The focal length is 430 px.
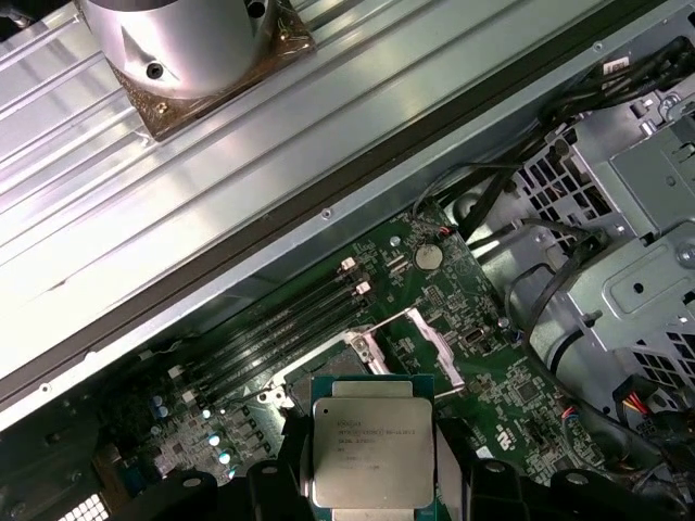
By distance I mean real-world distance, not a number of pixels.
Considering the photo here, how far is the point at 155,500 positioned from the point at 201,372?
236 millimetres

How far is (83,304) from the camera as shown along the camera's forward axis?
0.354m

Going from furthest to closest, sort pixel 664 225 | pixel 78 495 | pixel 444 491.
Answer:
1. pixel 78 495
2. pixel 664 225
3. pixel 444 491

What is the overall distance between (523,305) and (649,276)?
4.05 inches

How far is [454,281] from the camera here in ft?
1.063

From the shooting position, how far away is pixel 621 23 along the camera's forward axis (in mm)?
187

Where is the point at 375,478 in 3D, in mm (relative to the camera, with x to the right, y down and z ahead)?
(9, 72, 146)

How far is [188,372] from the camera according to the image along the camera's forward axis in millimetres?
312

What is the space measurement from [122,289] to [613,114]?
37.4cm

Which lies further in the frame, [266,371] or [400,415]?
[266,371]

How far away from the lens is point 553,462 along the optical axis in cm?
31.0

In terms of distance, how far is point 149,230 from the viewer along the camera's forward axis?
0.358m

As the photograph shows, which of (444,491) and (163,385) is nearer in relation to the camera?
(444,491)

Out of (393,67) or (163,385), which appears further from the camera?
(393,67)

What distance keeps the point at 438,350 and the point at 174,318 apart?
19.7cm

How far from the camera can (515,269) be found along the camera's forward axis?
0.337 meters

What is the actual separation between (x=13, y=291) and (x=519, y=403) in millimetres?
417

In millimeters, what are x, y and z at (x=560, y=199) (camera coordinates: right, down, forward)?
(147, -46, 294)

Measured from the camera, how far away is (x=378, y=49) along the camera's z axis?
0.368 meters

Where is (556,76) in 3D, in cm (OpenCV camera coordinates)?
(9.0, -8.2, 18.3)

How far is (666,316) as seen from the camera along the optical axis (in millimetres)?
238

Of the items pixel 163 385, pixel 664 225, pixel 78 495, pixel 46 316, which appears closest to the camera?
pixel 664 225

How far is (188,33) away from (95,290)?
21.6 cm
